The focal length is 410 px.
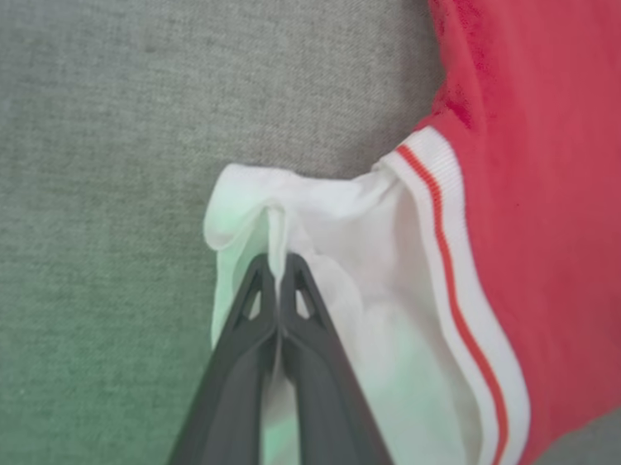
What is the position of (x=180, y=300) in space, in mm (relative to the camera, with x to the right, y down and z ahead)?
(-35, 18, 110)

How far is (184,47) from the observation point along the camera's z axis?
0.356 ft

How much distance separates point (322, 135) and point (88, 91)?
6.6 cm

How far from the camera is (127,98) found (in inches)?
4.07

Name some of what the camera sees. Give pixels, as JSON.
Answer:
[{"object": "white sleeve cloth", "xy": [335, 243]}]

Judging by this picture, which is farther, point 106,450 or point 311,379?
point 106,450

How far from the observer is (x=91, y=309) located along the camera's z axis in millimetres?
103

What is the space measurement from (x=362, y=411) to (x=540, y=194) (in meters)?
0.128

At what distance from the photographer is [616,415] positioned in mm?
178

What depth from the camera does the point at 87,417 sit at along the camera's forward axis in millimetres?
104

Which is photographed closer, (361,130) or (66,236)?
(66,236)

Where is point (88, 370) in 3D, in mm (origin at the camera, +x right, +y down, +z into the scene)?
(-57, 36, 103)

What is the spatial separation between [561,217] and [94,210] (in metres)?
0.163

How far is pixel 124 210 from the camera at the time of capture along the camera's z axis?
0.104 m

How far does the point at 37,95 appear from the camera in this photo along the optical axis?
96 mm

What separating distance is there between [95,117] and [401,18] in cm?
10.3

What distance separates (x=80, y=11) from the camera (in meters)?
0.099
